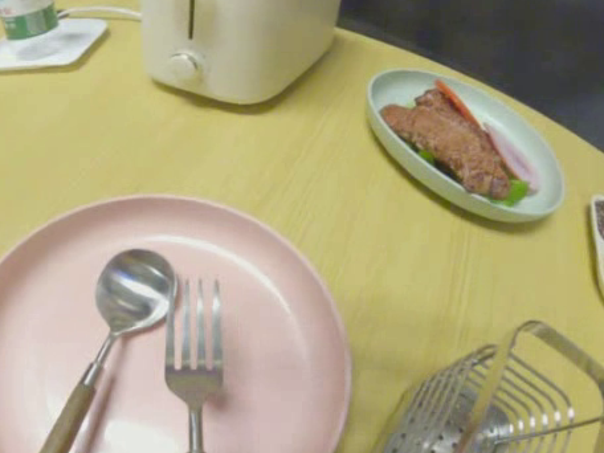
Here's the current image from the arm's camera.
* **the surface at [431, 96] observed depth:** 40.6cm.
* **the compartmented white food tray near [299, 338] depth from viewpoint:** Not found.
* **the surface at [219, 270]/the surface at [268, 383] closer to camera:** The surface at [268, 383].
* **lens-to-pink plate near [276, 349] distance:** 22.2cm.
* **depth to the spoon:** 17.3cm.
